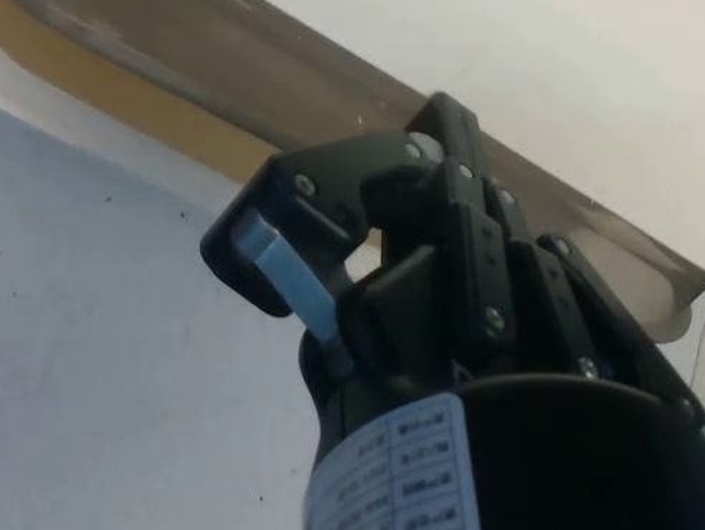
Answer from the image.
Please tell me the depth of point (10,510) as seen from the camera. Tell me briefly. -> Along the camera's viewing axis, point (10,510) is 61.0 cm out.
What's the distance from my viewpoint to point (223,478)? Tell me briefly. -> In this image, the depth of point (223,478) is roughly 64.2 cm.
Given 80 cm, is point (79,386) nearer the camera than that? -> yep
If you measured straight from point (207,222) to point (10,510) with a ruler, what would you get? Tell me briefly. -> The estimated distance from point (10,510) to point (207,222) is 25.9 cm.
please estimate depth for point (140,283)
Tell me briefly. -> From the viewpoint of this photo, point (140,283) is 54.5 cm away.
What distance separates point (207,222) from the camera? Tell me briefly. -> The camera is separated from point (207,222) by 53.6 cm.
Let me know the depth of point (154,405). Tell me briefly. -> The camera sees point (154,405) at a depth of 59.4 cm.
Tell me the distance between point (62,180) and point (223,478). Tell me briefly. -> The vector from point (62,180) to point (223,478) has a length of 26.0 cm.
